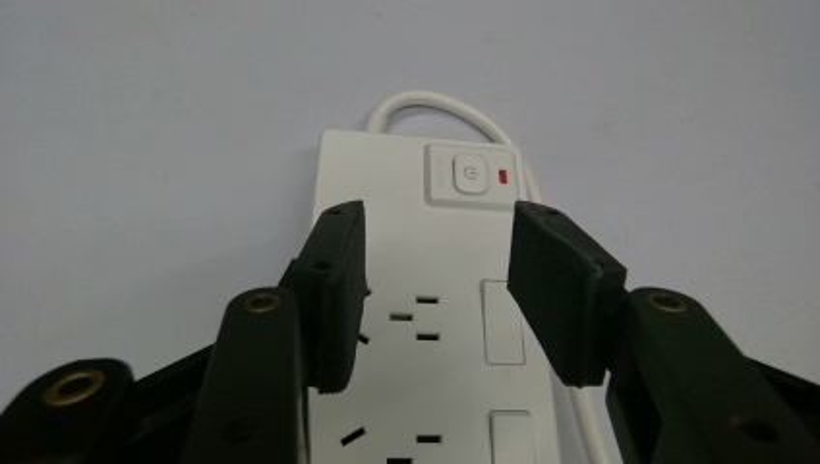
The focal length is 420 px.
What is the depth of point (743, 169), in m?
0.223
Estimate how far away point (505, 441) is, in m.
0.130
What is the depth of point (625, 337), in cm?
7.4
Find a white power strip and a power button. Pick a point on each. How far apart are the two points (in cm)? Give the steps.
White power strip: pixel (445, 401), depth ≈ 13.4 cm
Power button: pixel (470, 178), depth ≈ 16.7 cm
Gap in the image plane ≈ 7.6 cm
Depth gap = 16.7 − 13.4 = 3.3 cm
Total distance = √(gap in the image plane² + depth gap²) = √(7.6² + 3.3²) = 8.3 cm
